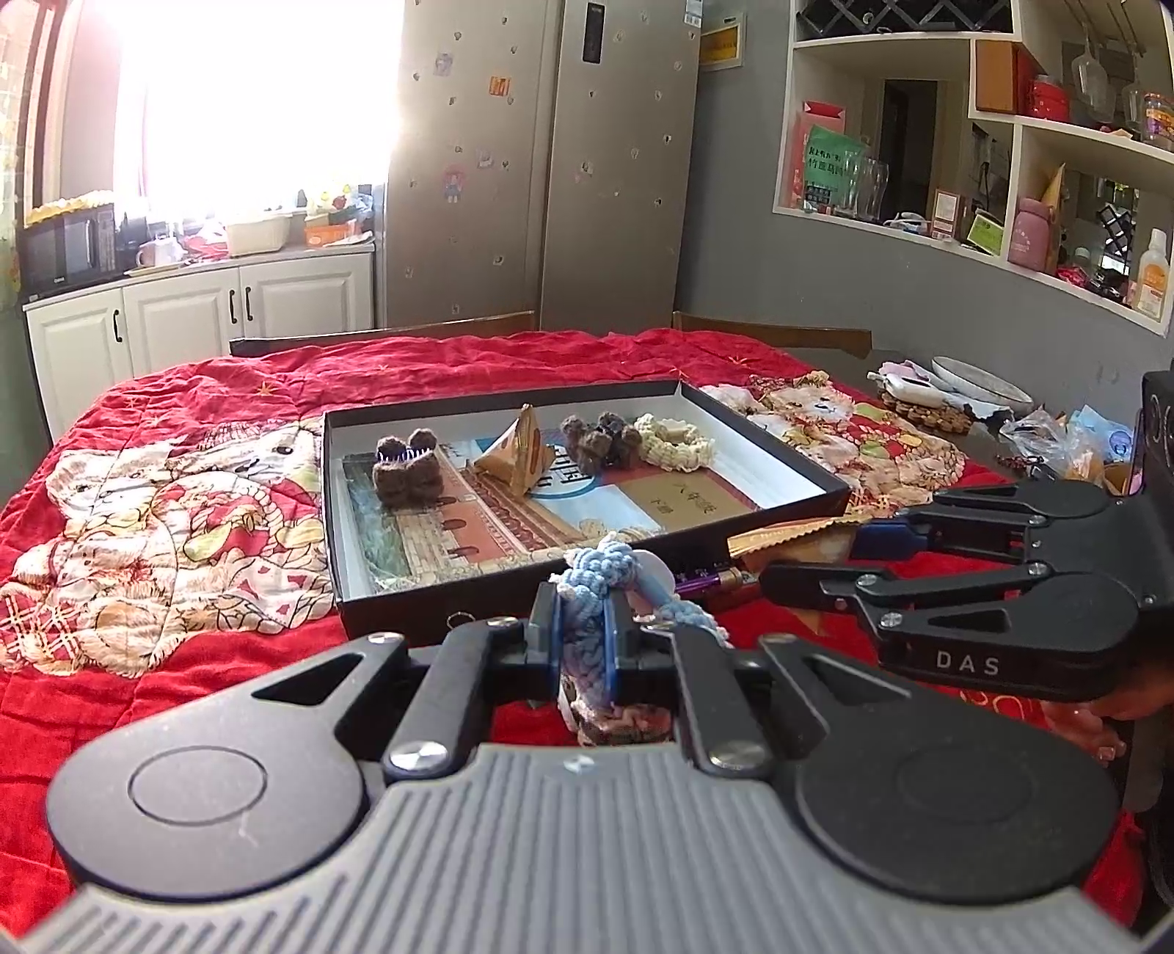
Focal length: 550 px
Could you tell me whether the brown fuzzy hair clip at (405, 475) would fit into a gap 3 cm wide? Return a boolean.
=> false
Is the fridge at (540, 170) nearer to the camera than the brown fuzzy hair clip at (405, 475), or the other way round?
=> the brown fuzzy hair clip
